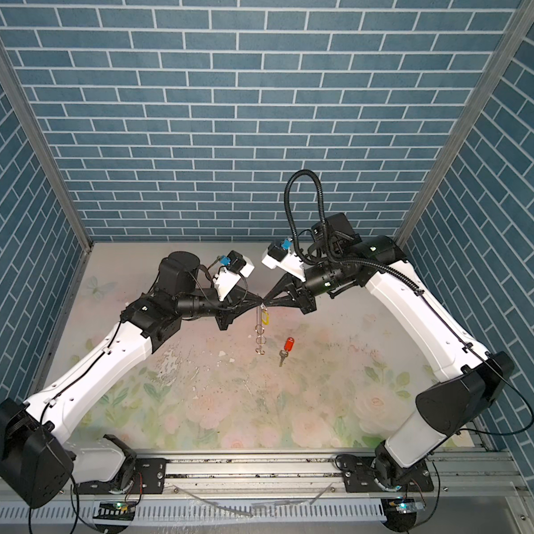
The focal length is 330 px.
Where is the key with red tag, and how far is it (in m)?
(288, 345), 0.965 m
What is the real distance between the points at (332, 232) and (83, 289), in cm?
85.6
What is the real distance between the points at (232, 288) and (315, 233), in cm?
19.2
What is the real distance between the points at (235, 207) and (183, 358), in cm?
54.0
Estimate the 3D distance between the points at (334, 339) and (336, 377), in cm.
11.8
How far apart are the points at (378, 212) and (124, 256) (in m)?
0.939
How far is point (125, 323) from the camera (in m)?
0.528
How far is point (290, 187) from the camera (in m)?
0.614
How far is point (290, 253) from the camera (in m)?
0.621
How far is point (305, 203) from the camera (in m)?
1.125
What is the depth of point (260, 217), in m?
1.179
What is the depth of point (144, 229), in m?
1.228
